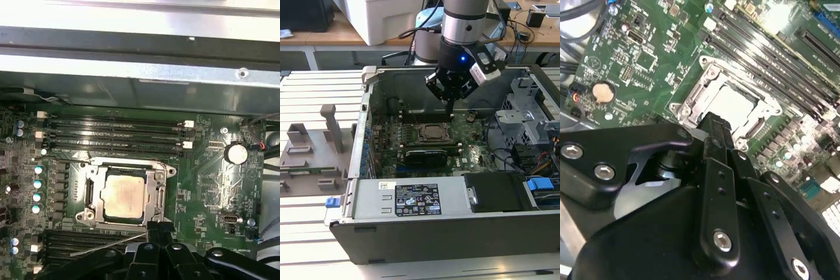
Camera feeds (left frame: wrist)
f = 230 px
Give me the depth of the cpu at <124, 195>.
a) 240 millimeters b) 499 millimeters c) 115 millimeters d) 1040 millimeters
a
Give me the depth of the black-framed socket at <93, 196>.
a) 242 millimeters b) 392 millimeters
a
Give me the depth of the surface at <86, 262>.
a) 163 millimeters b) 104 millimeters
b
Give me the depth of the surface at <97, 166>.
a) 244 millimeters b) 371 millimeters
a
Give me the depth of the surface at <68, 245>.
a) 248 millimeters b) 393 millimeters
a
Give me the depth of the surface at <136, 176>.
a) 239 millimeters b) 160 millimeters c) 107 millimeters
a
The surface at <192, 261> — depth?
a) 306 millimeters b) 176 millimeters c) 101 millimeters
c
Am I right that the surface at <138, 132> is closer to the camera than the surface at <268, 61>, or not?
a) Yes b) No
b
